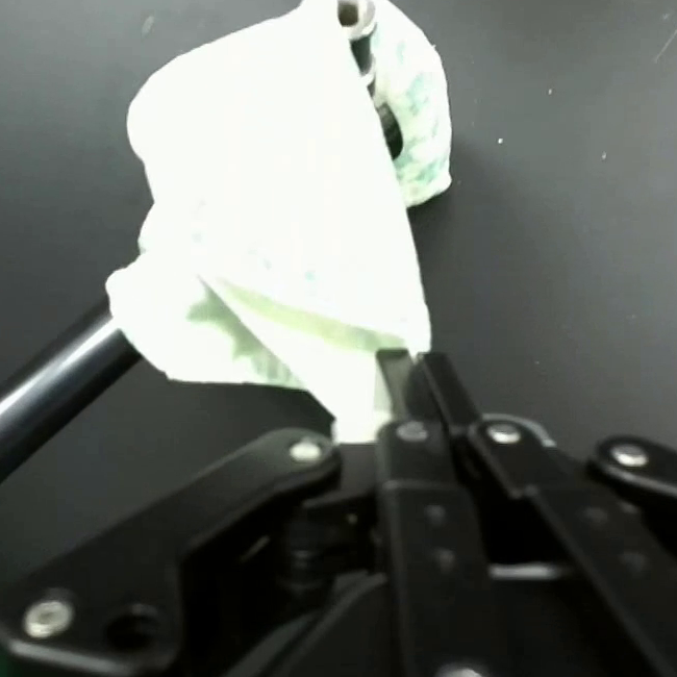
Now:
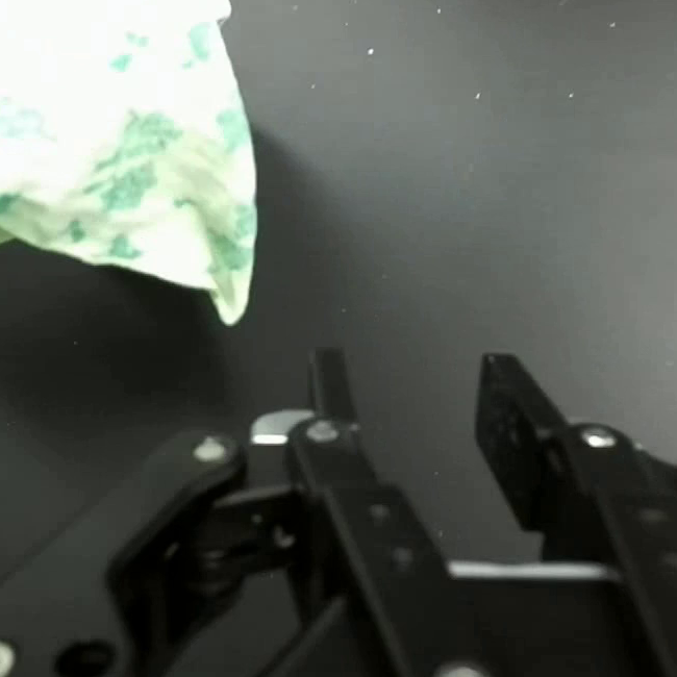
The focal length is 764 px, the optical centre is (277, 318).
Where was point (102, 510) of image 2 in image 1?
on the gripper
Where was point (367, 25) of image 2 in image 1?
[492, 117]
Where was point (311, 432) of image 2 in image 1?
on the gripper
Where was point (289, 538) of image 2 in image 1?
on the gripper
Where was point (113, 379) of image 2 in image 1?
hidden
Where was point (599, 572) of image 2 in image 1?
on the gripper
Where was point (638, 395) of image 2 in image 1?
out of view
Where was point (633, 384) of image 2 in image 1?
out of view
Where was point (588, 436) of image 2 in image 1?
on the gripper
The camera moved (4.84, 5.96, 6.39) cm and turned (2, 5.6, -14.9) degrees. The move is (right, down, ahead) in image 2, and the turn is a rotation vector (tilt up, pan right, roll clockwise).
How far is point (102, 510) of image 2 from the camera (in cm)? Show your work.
Match in image 1: it moves with the camera, so can't triangulate
Estimated depth ~ 10.5 cm
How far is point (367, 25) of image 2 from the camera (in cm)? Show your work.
Match in image 1: (492, 117)
Lens distortion: small
Without the rotation = (492, 117) rotated by (-2, -5.6, 14.9) degrees = (452, 200)
Shift in y = 200 - 25 = 175 px
Pixels from centre = 200 - 318 = -118 px
Depth = (focal length * move down - pixels from centre * move ahead) / shift = (764 * 5.96 - (-118) * 6.39) / 175 = (4553.44 - (-754.02)) / 175 = 5307.46 / 175 = 30.3 cm
